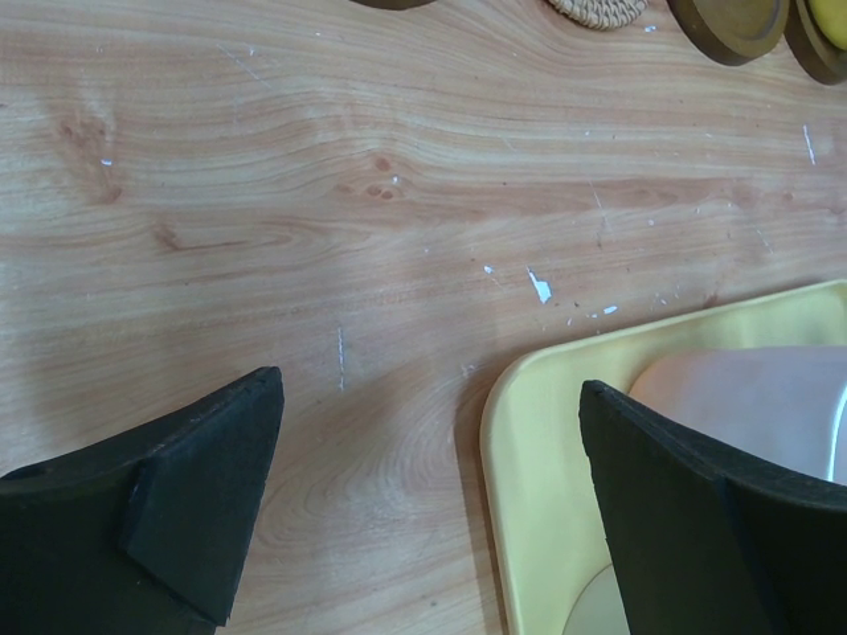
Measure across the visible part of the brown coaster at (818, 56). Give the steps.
Physical size: about 2.1 cm
Opposite edges: (796, 57), (823, 36)
Size in the image = sqrt((823 - 796)^2 + (57 - 36)^2) = 34 px
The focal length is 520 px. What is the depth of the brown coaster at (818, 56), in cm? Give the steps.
Depth = focal length * physical size / size in the image = 520 * 2.1 / 34 = 32.1 cm
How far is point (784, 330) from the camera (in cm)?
30.5
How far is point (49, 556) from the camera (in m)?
0.060
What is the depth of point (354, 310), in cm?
18.2
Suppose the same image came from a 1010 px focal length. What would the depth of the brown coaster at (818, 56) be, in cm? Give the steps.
Depth = focal length * physical size / size in the image = 1010 * 2.1 / 34 = 62.4 cm
